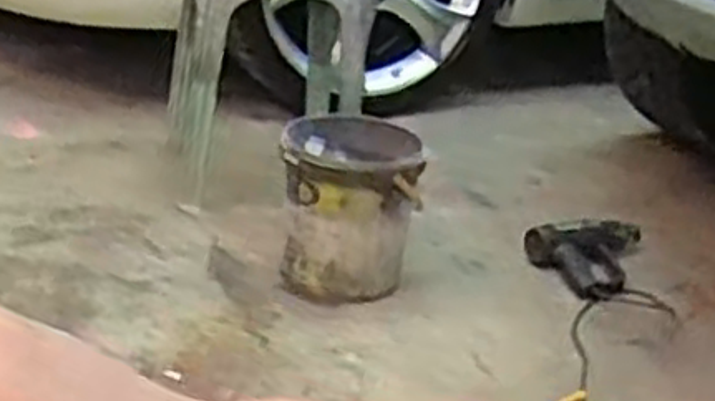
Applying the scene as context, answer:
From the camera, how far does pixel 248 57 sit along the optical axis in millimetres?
2636

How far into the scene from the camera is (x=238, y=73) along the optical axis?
2741mm

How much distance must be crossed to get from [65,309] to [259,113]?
3.889ft

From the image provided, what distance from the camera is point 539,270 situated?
2.056m

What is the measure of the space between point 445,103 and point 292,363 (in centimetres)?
130.8

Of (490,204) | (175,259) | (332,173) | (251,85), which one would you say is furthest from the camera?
(251,85)

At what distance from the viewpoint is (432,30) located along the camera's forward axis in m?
2.886

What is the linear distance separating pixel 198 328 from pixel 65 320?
0.207 m

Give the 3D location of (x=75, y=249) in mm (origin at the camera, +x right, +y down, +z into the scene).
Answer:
(-489, 85, 1953)

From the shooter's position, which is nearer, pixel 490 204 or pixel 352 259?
pixel 352 259

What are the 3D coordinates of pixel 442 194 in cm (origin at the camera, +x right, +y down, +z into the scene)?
(17.7, -1.2, 238.4)

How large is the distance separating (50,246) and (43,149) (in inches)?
21.59

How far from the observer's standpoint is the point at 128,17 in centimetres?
254.1

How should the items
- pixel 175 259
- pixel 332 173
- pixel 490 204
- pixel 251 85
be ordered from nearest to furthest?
pixel 332 173, pixel 175 259, pixel 490 204, pixel 251 85

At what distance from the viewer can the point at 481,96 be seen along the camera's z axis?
2.891 metres

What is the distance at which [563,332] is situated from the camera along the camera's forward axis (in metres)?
1.809

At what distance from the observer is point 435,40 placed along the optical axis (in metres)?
2.933

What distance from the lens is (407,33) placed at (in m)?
2.859

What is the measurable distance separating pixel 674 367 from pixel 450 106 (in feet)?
3.724

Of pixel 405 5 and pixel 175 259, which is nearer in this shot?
pixel 175 259

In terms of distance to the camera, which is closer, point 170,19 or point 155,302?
point 155,302

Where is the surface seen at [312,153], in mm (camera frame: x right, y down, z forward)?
(-75, -79, 1882)

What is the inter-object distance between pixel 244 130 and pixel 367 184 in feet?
3.938
